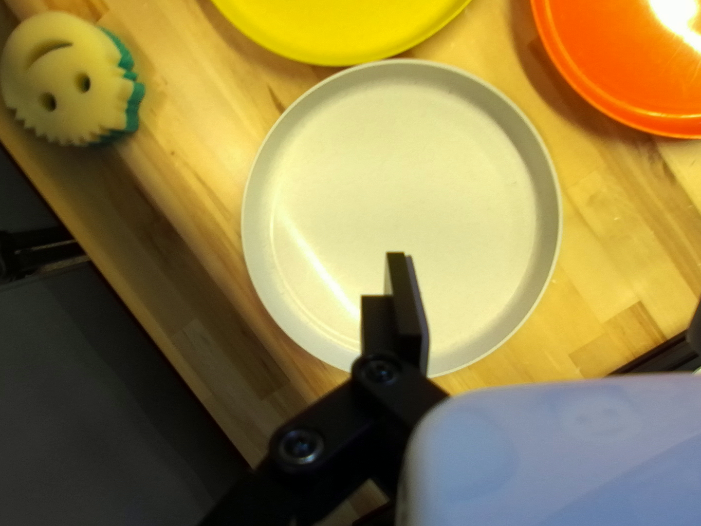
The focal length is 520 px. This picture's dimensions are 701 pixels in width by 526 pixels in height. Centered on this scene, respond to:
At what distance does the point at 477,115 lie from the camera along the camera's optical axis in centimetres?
40.5

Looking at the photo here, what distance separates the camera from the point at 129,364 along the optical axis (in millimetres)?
585

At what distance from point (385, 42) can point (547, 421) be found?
15.04 inches

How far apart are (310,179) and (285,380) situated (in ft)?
0.591

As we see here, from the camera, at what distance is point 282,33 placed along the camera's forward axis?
1.347 ft

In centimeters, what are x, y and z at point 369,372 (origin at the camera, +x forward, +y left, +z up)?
(10.2, -0.4, -2.2)

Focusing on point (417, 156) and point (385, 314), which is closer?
point (385, 314)

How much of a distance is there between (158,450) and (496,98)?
0.476 metres

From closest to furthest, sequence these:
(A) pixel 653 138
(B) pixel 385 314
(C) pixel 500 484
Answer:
(C) pixel 500 484, (B) pixel 385 314, (A) pixel 653 138

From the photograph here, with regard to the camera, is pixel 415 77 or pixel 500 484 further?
pixel 415 77

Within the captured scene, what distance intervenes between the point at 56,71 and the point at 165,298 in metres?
0.202

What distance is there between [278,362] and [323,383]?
45 mm

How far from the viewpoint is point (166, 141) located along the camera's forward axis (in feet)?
1.451

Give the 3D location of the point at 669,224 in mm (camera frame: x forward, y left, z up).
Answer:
(405, -246, 29)

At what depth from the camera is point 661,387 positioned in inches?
3.04

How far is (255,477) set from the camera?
90mm

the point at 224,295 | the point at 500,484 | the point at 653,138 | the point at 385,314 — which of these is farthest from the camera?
the point at 224,295

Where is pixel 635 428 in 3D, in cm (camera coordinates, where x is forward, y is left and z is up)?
(7.1, -3.9, -2.3)

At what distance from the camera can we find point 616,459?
6.7cm

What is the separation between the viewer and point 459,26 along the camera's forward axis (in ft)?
1.310

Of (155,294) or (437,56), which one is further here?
(155,294)

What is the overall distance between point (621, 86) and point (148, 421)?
54.5 cm

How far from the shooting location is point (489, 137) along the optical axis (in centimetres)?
40.6
